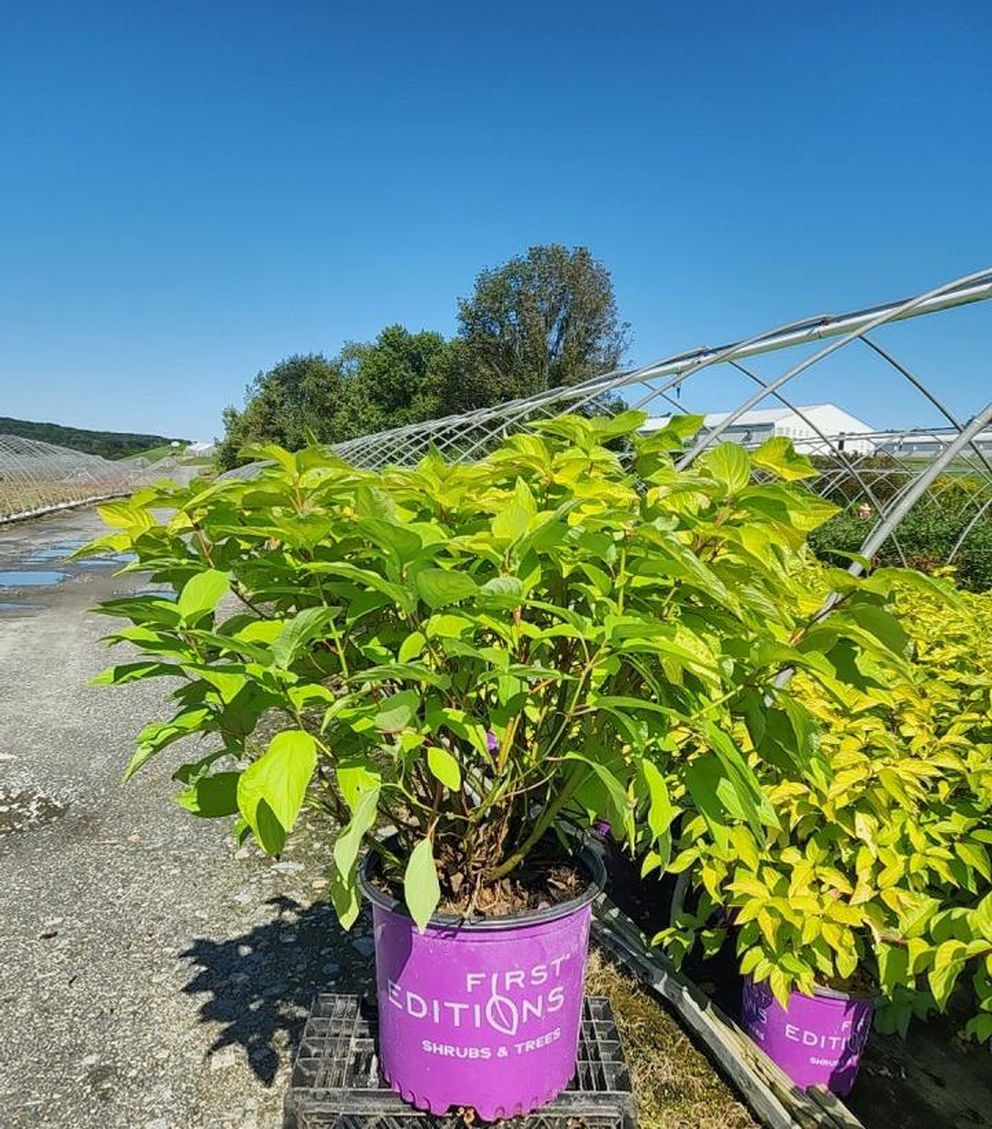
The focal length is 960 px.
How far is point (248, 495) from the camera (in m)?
1.037
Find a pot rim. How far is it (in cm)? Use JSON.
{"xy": [490, 923], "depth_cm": 109.5}
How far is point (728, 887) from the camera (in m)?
1.402
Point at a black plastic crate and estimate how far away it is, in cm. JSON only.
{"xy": [376, 1106], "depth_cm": 117.1}
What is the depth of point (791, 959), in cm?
140.9
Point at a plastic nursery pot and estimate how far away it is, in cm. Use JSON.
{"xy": [482, 1001], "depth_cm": 110.5}
